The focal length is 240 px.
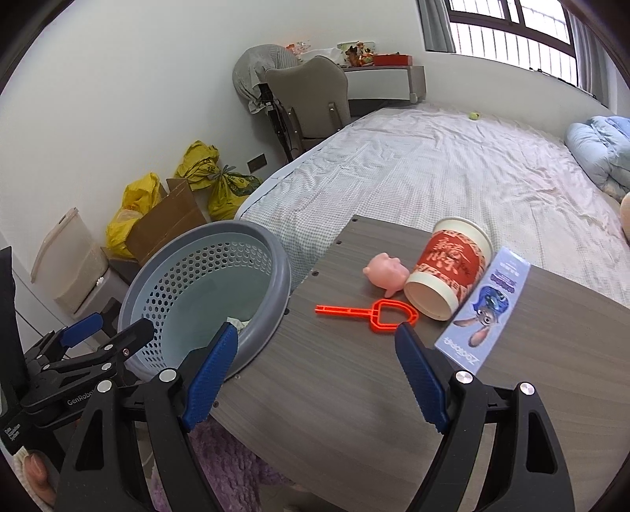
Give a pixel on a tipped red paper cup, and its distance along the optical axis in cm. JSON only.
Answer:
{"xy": [449, 268], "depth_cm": 18.2}

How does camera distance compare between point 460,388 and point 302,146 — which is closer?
point 460,388

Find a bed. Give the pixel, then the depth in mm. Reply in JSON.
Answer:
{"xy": [453, 173], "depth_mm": 547}

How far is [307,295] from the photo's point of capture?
26.8 cm

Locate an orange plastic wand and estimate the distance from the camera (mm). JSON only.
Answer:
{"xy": [366, 313], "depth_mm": 221}

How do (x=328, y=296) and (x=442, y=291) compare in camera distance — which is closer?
(x=442, y=291)

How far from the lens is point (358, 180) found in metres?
0.59

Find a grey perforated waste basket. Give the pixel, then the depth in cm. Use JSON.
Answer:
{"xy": [276, 252], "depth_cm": 28.8}

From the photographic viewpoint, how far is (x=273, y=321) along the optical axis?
0.24 meters

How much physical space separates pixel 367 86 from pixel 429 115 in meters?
0.39

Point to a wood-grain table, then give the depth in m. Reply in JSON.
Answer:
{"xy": [335, 402], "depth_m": 0.184}

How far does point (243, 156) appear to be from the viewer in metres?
1.47

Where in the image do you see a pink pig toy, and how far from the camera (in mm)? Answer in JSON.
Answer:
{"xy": [384, 272], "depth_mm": 223}

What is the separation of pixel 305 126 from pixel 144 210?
96.4 centimetres

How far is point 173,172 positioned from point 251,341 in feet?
4.27

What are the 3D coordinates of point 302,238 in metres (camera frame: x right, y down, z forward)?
(-0.027, -0.063, 0.495)

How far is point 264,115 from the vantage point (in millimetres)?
1441

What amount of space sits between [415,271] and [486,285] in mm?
75

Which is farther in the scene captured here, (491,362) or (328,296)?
(328,296)

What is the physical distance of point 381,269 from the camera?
0.22m

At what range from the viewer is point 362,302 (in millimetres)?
246

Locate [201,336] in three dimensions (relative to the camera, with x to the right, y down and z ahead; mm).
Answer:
(-232, 137, 439)

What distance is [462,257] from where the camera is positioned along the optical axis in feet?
0.60
